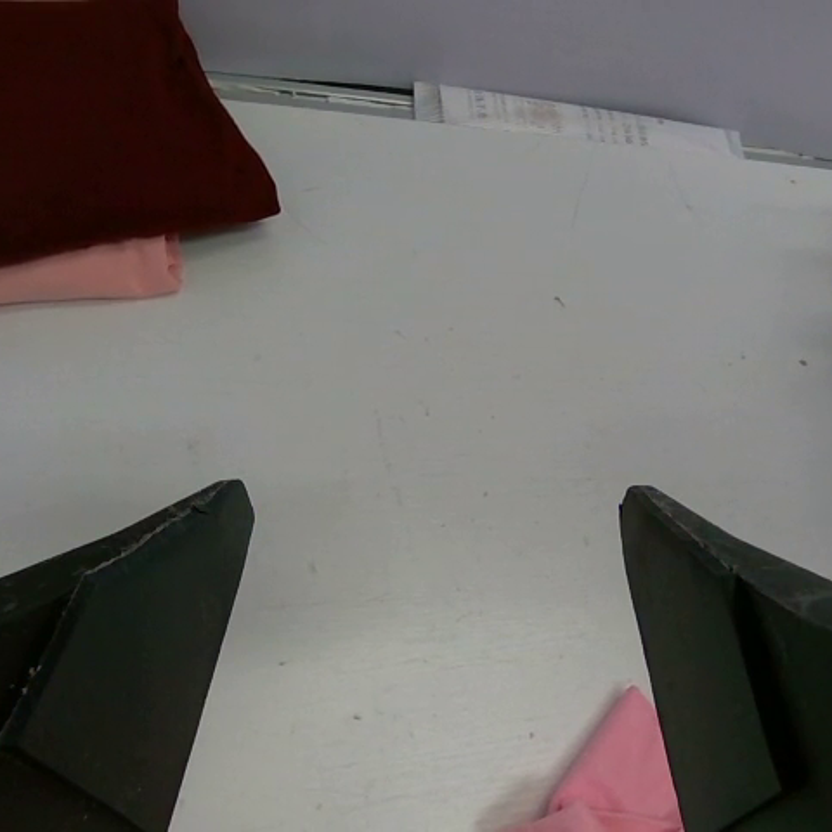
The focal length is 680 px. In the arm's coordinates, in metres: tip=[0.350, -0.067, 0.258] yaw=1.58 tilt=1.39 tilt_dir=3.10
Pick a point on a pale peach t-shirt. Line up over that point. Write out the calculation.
Pale peach t-shirt: pixel (45, 278)
Spot straight below the gripper: (326, 669)
Offset right in the picture ≈ -0.183 m
Offset up in the picture ≈ 0.201 m
Picture right, in the arm's axes = (cos(yaw), sin(yaw)) = (cos(1.58), sin(1.58)) = (-0.009, 1.000)
Picture up, in the arm's axes = (-sin(yaw), cos(yaw)) = (-1.000, -0.009)
Move = offset right × picture right + offset up × picture up = -0.183 × (-0.009, 1.000) + 0.201 × (-1.000, -0.009) = (-0.199, -0.185) m
Target = tip + move = (0.350, -0.067) + (-0.199, -0.185) = (0.151, -0.252) m
Length of the move = √((-0.199)² + (-0.185)²) = 0.272 m
Lined up before moving (within 0.02 m)? 0.272 ≥ 0.02, so no
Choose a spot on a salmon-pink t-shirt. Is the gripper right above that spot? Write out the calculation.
Salmon-pink t-shirt: pixel (617, 780)
Spot straight below the gripper: (326, 669)
Offset right in the picture ≈ 0.154 m
Offset up in the picture ≈ -0.050 m
Picture right, in the arm's axes = (cos(yaw), sin(yaw)) = (cos(1.58), sin(1.58)) = (-0.009, 1.000)
Picture up, in the arm's axes = (-sin(yaw), cos(yaw)) = (-1.000, -0.009)
Move = offset right × picture right + offset up × picture up = 0.154 × (-0.009, 1.000) + (-0.050) × (-1.000, -0.009) = (0.049, 0.154) m
Target = tip + move = (0.350, -0.067) + (0.049, 0.154) = (0.399, 0.087) m
Length of the move = √(0.049² + 0.154²) = 0.162 m
Lined up (within 0.02 m)? 0.162 ≥ 0.02, so no
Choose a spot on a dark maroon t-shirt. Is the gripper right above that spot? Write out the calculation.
Dark maroon t-shirt: pixel (54, 122)
Spot straight below the gripper: (326, 669)
Offset right in the picture ≈ -0.193 m
Offset up in the picture ≈ 0.286 m
Picture right, in the arm's axes = (cos(yaw), sin(yaw)) = (cos(1.58), sin(1.58)) = (-0.009, 1.000)
Picture up, in the arm's axes = (-sin(yaw), cos(yaw)) = (-1.000, -0.009)
Move = offset right × picture right + offset up × picture up = -0.193 × (-0.009, 1.000) + 0.286 × (-1.000, -0.009) = (-0.284, -0.196) m
Target = tip + move = (0.350, -0.067) + (-0.284, -0.196) = (0.066, -0.263) m
Length of the move = √((-0.284)² + (-0.196)²) = 0.345 m
Lined up (within 0.02 m)? 0.345 ≥ 0.02, so no
